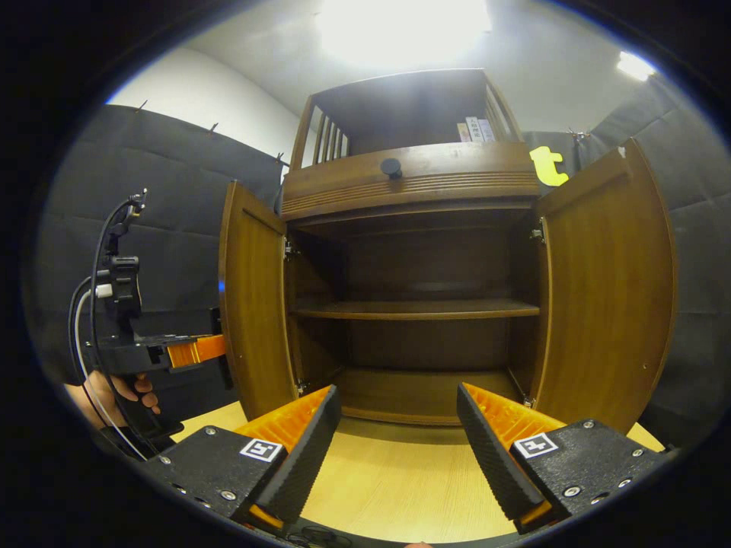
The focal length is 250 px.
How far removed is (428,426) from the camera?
0.530 m

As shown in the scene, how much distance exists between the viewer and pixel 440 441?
45.1 cm

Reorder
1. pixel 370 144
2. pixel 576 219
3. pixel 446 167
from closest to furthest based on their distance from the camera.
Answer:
pixel 576 219
pixel 446 167
pixel 370 144

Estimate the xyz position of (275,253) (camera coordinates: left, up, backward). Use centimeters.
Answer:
(20.0, 5.0, -51.4)

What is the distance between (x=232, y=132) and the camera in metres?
1.262

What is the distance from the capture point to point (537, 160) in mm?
943

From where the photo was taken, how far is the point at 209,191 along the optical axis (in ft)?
3.316

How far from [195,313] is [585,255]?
4.873ft

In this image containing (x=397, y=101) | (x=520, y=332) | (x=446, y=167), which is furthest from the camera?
(x=397, y=101)

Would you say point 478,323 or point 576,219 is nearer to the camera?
point 576,219

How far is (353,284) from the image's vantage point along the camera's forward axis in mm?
889

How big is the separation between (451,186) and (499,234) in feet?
1.230

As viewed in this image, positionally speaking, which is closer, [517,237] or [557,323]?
[557,323]

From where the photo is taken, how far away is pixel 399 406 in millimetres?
528

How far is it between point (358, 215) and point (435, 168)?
191 mm

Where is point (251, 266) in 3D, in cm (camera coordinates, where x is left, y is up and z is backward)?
(21.4, 1.8, -42.5)

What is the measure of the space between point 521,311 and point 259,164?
1548 millimetres

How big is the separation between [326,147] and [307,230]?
0.387 meters

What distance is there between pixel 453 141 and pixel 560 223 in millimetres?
637

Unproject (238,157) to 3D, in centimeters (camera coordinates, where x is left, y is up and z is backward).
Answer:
(75.5, 75.0, -113.4)

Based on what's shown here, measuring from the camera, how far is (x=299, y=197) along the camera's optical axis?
53.1 centimetres

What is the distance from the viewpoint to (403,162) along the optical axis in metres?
0.456

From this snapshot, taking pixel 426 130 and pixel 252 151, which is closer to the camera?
pixel 426 130
